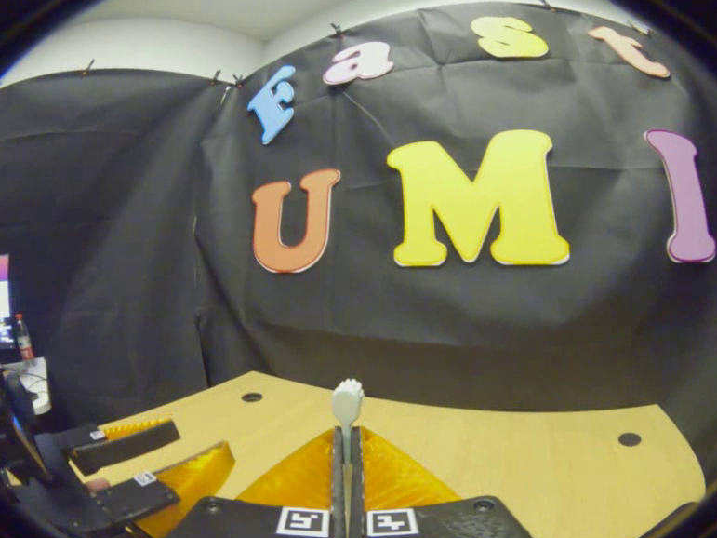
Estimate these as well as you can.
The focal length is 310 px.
Prompt: How far away from the viewer does point (428, 245) sit? (Unit: centimeters) Round it. Reply in plain English.
Response: It's about 58 centimetres away.

Prompt: which of point (464, 272) and point (298, 506) does the camera see from farther away
Reply in plain English.
Response: The farther one is point (464, 272).

Prompt: Could you tell me how far apart point (354, 334) and point (211, 87) really are? (Unit: centimeters) Round it. Reply in plain English.
Response: Around 138 centimetres, point to point.

Prompt: How far back from the lens is point (211, 87)? (Unit: centimeters) Round it. Reply in plain English.
Response: Depth: 101 centimetres.

Prompt: Does point (547, 218) appear closer to the camera than point (351, 273) in this picture?
Response: Yep

Prompt: depth of point (354, 334)
(Unit: centimeters) Round it. Reply in plain English.
Response: Roughly 65 centimetres.

